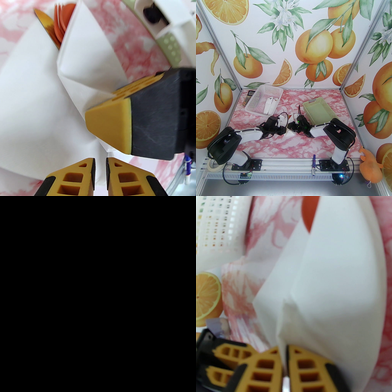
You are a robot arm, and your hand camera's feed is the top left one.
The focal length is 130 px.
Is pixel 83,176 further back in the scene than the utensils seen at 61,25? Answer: no
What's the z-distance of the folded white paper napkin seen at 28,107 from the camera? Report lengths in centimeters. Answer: approximately 9.5 cm
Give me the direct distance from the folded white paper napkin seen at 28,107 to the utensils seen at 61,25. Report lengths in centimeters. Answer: approximately 8.7 cm
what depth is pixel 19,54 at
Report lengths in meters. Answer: approximately 0.094 m
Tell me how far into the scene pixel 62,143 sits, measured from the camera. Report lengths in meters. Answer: approximately 0.105 m
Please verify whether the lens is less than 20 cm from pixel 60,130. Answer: yes
